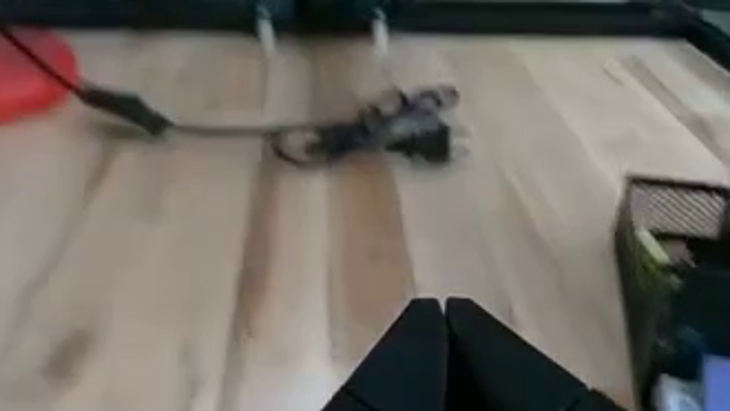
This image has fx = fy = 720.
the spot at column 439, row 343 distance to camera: 8.7 centimeters.
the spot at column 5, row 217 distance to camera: 39.0 centimeters.
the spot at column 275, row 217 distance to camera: 40.1 centimeters.
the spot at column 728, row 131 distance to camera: 52.4 centimeters.
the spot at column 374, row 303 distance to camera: 34.0 centimeters.
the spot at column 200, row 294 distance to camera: 34.0 centimeters.
